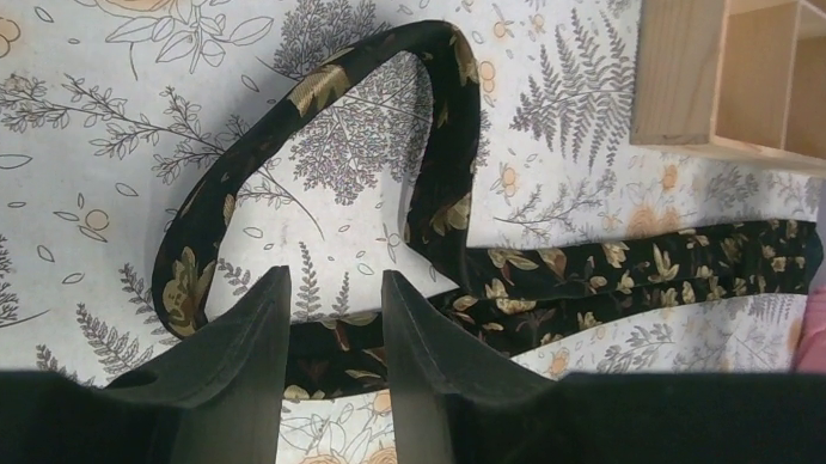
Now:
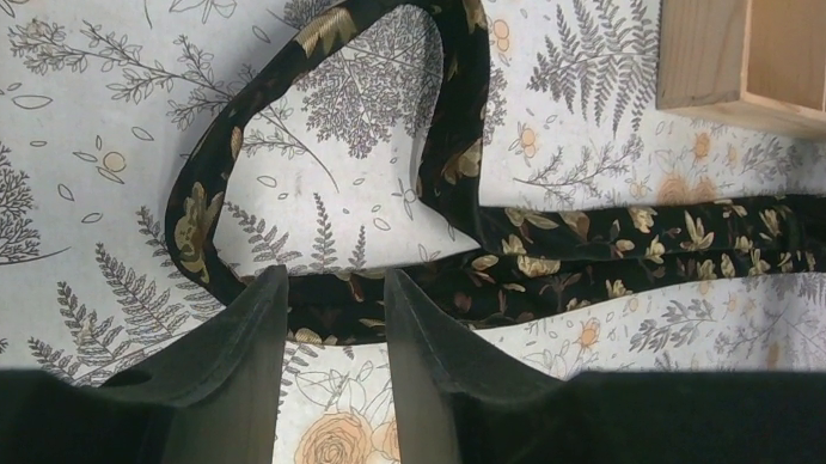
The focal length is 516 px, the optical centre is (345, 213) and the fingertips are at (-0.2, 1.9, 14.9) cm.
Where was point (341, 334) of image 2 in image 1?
[328, 388]
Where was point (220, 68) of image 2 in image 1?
[207, 119]
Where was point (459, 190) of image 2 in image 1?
[448, 241]
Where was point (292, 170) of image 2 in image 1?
[279, 220]
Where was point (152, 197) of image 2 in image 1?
[136, 254]
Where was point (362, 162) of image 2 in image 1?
[348, 208]
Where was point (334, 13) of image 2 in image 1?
[328, 71]
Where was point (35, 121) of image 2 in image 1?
[13, 181]
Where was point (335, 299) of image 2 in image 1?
[321, 350]
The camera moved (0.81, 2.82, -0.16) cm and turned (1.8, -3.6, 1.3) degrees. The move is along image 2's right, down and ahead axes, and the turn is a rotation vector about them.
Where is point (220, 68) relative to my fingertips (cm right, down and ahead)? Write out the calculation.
Same point in image 1: (207, 119)
Lens distortion: small
With the camera's turn undone = (207, 119) rotated by (-1.8, 3.6, -1.3) degrees = (240, 140)
Shift in y = 140 - 68 = 72 px
Pixels from centre = 140 - 213 = -73 px
Depth = (focal length * move down - pixels from centre * move ahead) / shift = (516 * 2.82 - (-73) * (-0.16)) / 72 = (1455.12 - 11.68) / 72 = 1443.44 / 72 = 20.0 cm
Right of the camera = (x - centre x) * depth / focal length = (220 - 345) * 20.0 / 516 = -4.8 cm
Down from the camera = (y - centre y) * depth / focal length = (68 - 213) * 20.0 / 516 = -5.6 cm
Offset = (right, down, depth) - fingertips = (-4.8, -5.6, 20.0) - (-0.2, 1.9, 14.9) = (-4.6, -7.5, 5.1) cm
Would closing now pinch that exact spot? no
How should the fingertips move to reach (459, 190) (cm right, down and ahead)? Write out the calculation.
Same point in image 1: (448, 241)
Lens distortion: small
With the camera's turn undone = (448, 241) rotated by (-1.8, 3.6, -1.3) degrees = (483, 255)
Shift in y = 255 - 190 = 65 px
Pixels from centre = 255 - 213 = 42 px
Depth = (focal length * move down - pixels from centre * move ahead) / shift = (516 * 2.82 - 42 * (-0.16)) / 65 = (1455.12 - (-6.72)) / 65 = 1461.84 / 65 = 22.5 cm
Right of the camera = (x - centre x) * depth / focal length = (459 - 345) * 22.5 / 516 = 5.0 cm
Down from the camera = (y - centre y) * depth / focal length = (190 - 213) * 22.5 / 516 = -1.0 cm
Offset = (right, down, depth) - fingertips = (5.0, -1.0, 22.5) - (-0.2, 1.9, 14.9) = (5.2, -2.9, 7.6) cm
Would closing now pinch that exact spot? no
